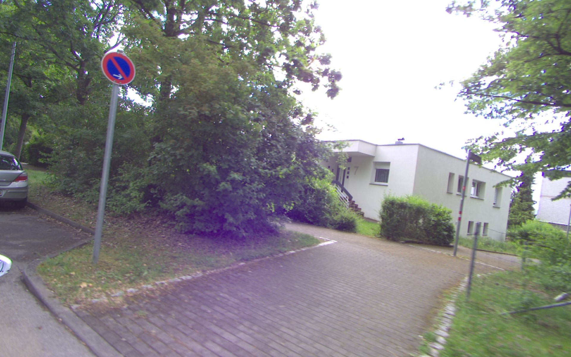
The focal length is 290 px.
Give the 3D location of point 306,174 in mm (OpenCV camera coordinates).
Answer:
(475, -272, 7027)

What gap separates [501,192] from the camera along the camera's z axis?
69.5 ft

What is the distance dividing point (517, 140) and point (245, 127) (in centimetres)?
1102

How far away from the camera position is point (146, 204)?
821cm

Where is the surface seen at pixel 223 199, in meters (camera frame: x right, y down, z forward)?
(-1.25, 0.25, 5.82)

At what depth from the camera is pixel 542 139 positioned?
10.4m

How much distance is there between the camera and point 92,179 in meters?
8.18

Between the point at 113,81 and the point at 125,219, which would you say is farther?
the point at 125,219

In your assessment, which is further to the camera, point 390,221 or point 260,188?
point 390,221

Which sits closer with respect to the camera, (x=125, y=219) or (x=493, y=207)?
(x=125, y=219)

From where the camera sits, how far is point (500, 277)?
6.43 m

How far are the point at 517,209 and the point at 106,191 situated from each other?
40.6 m

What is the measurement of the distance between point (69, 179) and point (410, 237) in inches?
436

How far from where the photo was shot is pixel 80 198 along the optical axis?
8.38 meters

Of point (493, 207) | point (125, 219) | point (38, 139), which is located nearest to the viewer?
point (125, 219)

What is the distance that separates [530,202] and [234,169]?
49.0 meters

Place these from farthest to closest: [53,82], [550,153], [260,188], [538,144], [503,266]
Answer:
[53,82], [550,153], [538,144], [503,266], [260,188]

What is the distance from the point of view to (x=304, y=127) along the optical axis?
25.9 feet

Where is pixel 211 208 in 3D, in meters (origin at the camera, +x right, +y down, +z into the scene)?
(-1.55, 0.44, 6.06)

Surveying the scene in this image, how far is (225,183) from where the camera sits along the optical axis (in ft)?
18.3

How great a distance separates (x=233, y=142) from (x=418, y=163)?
38.7ft

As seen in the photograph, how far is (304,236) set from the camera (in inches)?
304

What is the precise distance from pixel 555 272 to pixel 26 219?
12255 mm
